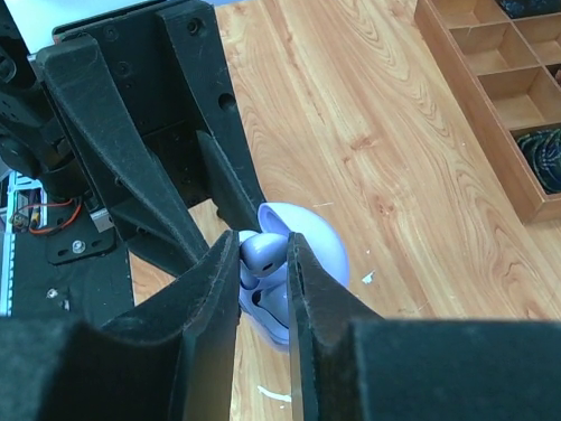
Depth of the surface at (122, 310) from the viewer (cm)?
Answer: 42.7 cm.
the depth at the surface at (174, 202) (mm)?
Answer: 170 mm.
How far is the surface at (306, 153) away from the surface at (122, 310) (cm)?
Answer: 25.9 cm.
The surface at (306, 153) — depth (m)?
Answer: 0.510 m.
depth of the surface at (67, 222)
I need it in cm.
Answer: 46.8 cm.
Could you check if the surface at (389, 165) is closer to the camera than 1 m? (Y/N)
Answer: Y.
